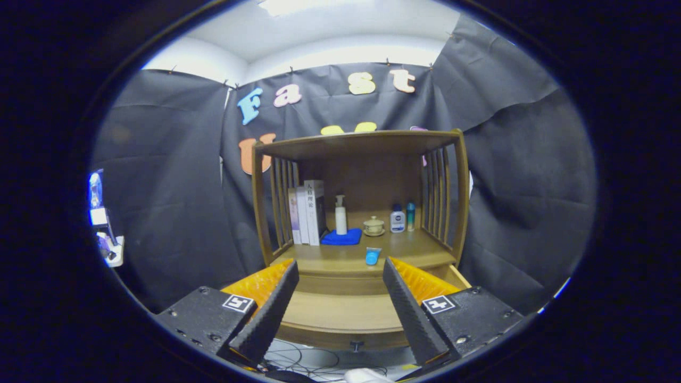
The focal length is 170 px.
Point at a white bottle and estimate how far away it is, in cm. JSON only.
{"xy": [341, 219], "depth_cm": 67.7}
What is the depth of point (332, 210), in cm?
73.5
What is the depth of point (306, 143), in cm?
40.3
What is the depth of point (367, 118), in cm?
114.8
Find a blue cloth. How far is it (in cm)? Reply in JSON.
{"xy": [334, 240], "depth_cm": 60.5}
